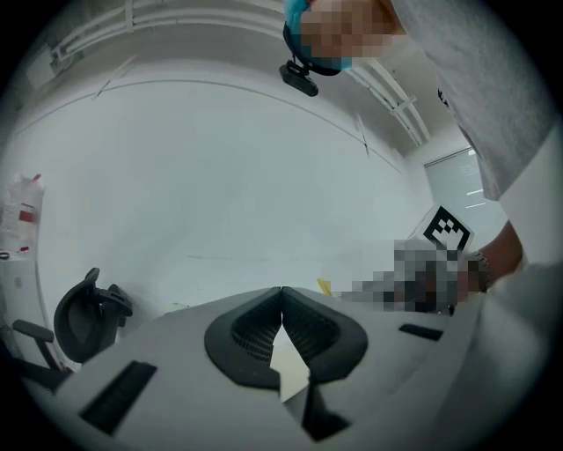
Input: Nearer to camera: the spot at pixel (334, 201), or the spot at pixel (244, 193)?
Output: the spot at pixel (244, 193)
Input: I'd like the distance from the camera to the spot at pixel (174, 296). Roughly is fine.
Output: around 411 millimeters
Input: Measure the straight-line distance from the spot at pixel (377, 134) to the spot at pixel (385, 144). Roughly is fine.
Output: around 192 millimeters
